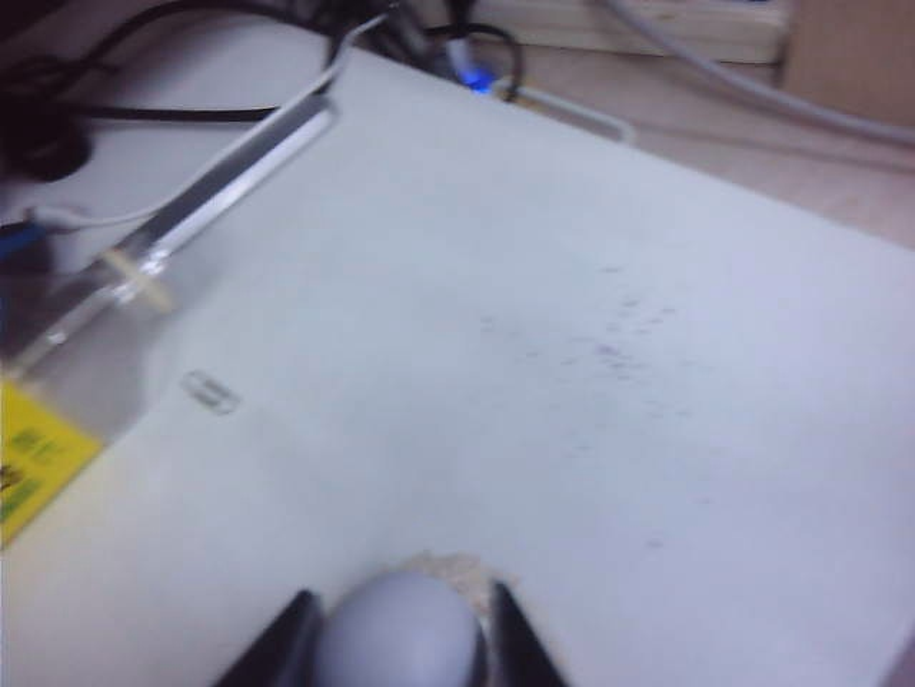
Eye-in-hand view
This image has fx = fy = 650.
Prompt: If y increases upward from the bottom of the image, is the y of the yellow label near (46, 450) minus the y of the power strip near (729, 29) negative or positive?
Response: negative

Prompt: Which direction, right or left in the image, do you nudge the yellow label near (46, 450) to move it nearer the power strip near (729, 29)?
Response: right

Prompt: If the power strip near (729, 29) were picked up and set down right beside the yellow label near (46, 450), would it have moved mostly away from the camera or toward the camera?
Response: toward the camera

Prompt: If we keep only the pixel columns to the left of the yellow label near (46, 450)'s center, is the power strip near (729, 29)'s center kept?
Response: no

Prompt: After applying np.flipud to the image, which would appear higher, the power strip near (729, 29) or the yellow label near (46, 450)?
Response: the yellow label

